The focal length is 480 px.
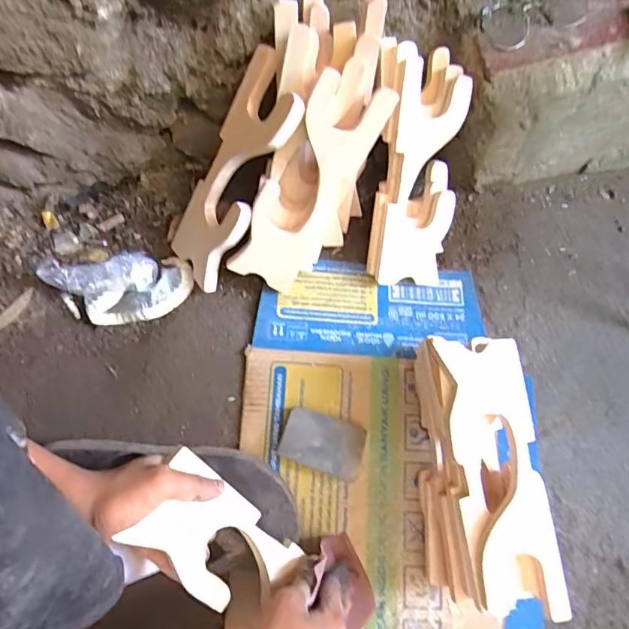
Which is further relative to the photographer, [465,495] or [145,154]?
[145,154]

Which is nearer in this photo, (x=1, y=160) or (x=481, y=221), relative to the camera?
(x=1, y=160)

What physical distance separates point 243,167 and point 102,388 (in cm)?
26.6

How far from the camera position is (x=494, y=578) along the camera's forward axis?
0.386m

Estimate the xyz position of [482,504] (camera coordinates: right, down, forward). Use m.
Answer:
(0.144, 0.162, 0.408)

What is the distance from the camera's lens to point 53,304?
51.3 cm

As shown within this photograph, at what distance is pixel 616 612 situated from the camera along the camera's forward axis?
497mm

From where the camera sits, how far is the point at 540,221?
0.591 m

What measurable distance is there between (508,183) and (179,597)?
0.580m

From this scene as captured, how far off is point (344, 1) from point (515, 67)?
0.574ft

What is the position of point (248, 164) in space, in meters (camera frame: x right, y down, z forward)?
(-0.066, -0.148, 0.472)

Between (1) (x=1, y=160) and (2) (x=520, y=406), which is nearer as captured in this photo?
(2) (x=520, y=406)

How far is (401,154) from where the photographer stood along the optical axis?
0.485 metres

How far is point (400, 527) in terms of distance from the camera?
18.92 inches

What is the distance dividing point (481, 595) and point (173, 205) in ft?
1.582

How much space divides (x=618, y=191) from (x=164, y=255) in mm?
579

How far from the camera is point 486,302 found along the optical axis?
55.3 centimetres

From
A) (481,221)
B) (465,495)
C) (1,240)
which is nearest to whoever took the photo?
(465,495)

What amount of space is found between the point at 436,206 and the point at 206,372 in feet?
0.995

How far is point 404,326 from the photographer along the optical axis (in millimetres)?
534

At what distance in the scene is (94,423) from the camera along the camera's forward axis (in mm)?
475

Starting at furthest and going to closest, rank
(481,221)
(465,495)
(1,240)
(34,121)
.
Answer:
(481,221), (1,240), (34,121), (465,495)

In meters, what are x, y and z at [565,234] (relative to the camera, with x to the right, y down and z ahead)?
(0.313, -0.100, 0.594)
